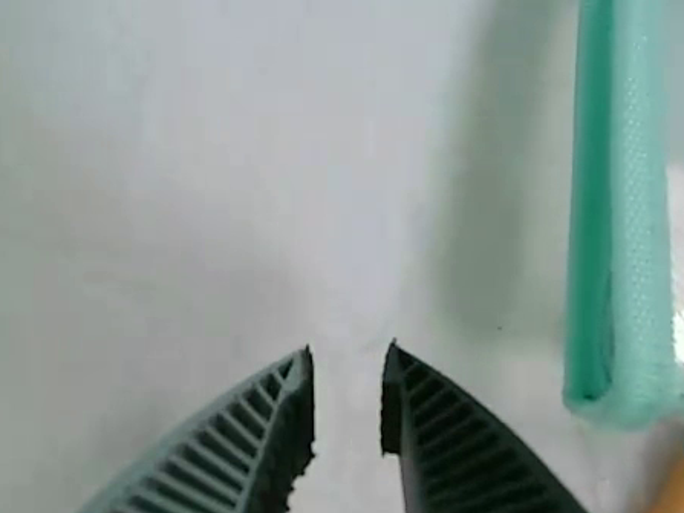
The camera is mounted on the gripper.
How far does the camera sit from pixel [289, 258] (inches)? 7.4 in.
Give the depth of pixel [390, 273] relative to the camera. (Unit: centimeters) 18.6 cm.
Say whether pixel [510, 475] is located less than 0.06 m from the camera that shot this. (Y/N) N.
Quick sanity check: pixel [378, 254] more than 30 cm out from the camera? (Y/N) N.
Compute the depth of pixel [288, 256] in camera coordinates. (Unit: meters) 0.187 m.
